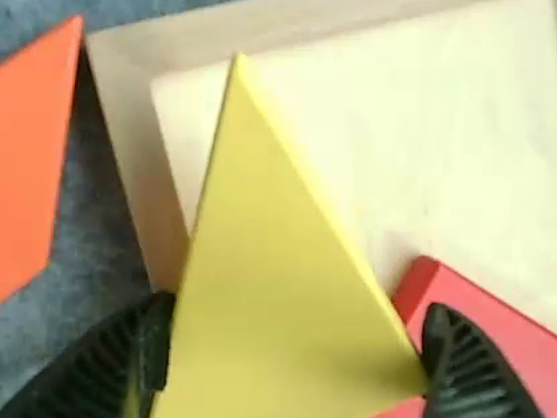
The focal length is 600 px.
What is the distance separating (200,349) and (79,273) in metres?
0.032

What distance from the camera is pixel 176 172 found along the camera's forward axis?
4.85 inches

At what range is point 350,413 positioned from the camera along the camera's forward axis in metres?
0.111

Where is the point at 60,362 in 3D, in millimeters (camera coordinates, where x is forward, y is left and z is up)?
(98, 36, -25)

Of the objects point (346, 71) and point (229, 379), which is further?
point (346, 71)

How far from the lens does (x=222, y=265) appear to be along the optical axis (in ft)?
0.341

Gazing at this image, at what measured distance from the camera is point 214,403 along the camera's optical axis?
0.114 metres

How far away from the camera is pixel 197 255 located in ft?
0.341

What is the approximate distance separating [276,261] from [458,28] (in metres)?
0.074

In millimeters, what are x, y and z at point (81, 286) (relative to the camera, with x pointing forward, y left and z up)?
(123, 41, -16)

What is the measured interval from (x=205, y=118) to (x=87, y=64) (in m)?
0.026

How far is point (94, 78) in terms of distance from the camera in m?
0.114

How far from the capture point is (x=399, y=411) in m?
0.137

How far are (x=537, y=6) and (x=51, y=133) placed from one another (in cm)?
11.3

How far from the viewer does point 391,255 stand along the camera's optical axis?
142 mm

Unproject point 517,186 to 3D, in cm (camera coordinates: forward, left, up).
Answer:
(14.9, -5.7, 0.5)

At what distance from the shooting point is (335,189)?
0.444 ft

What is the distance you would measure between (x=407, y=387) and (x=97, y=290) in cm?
6.4

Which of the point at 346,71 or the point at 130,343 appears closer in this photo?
the point at 130,343
